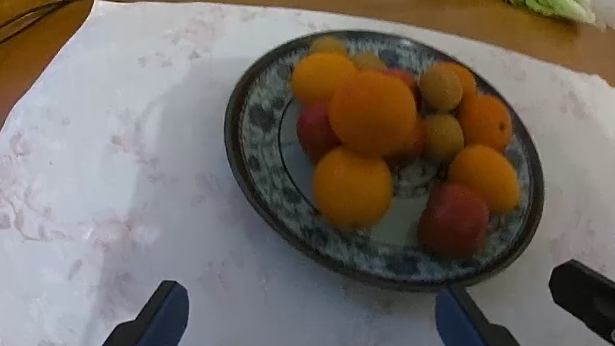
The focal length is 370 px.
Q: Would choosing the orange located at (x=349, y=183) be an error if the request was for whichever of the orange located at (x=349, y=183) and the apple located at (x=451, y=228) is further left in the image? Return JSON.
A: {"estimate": "no"}
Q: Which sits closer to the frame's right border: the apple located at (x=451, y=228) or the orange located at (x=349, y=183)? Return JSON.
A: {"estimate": "the apple"}
